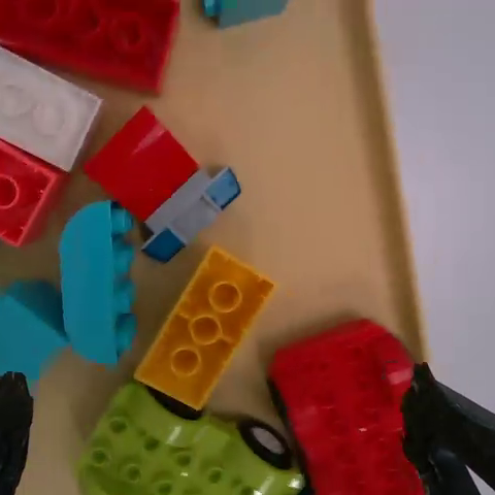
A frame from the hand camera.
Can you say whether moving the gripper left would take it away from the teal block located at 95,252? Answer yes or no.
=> No
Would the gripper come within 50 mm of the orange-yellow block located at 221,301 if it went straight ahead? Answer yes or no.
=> Yes
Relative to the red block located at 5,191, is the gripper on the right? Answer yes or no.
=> Yes
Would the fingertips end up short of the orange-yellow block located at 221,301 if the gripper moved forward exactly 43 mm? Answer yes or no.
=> Yes
